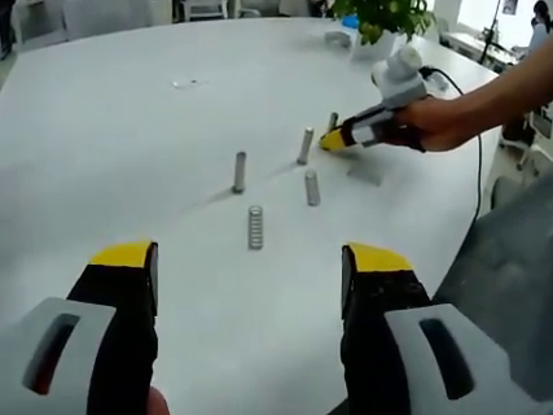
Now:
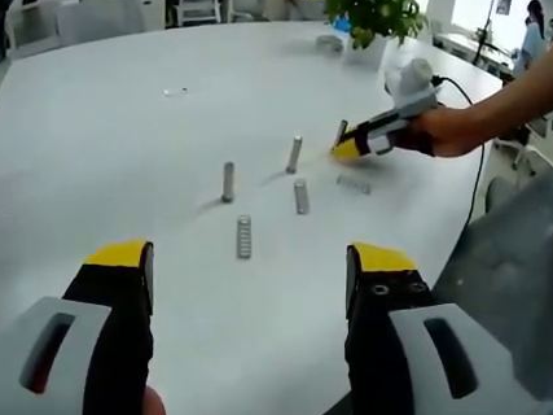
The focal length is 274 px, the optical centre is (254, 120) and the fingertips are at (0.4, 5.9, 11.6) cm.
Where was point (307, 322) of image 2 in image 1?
[311, 315]
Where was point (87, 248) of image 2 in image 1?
[92, 241]
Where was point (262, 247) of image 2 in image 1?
[272, 239]
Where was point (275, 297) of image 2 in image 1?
[284, 289]
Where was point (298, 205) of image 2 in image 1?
[309, 197]
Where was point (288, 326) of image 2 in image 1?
[292, 318]
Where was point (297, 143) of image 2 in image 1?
[308, 134]
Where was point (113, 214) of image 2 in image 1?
[119, 206]
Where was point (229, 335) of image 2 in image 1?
[238, 327]
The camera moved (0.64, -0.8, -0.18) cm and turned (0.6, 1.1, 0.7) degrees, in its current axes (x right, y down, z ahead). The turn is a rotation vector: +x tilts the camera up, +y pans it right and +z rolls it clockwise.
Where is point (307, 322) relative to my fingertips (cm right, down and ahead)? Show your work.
Match in image 1: (311, 315)
Lens distortion: too large to triangulate
Depth by eye ≈ 20.3 cm
Right of the camera ≈ 5.0 cm
Down from the camera ≈ 18.9 cm
Offset = (right, down, depth) − fingertips = (5.0, 18.9, 20.3) − (0.4, 5.9, 11.6) = (4.6, 13.0, 8.7) cm
Between the fingers? no
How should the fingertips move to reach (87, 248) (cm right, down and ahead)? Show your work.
Match in image 1: (92, 241)
Lens distortion: too large to triangulate
Depth by eye ≈ 23.9 cm
Right of the camera ≈ -18.6 cm
Down from the camera ≈ 14.2 cm
Offset = (right, down, depth) − fingertips = (-18.6, 14.2, 23.9) − (0.4, 5.9, 11.6) = (-19.0, 8.3, 12.3) cm
Between the fingers? no
